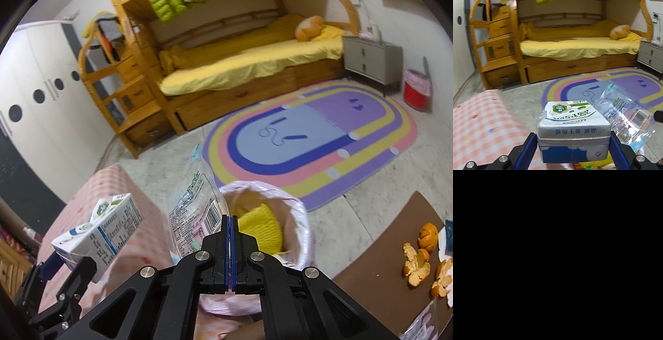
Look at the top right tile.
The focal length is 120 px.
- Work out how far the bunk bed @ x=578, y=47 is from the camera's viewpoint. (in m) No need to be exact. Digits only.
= 1.2
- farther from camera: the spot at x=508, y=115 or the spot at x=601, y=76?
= spot at x=601, y=76
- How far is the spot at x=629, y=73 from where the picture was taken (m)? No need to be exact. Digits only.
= 1.4
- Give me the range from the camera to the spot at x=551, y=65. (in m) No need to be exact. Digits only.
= 1.3
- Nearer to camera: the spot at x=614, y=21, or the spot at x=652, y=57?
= spot at x=652, y=57
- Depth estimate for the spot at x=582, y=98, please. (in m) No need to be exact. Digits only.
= 1.0
